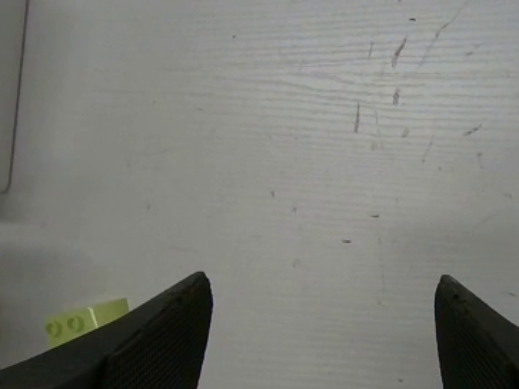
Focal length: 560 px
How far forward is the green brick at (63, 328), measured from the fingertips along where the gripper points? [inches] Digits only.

3.3

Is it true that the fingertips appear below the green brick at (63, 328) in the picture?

no

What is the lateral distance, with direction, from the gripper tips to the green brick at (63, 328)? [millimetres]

left: 167

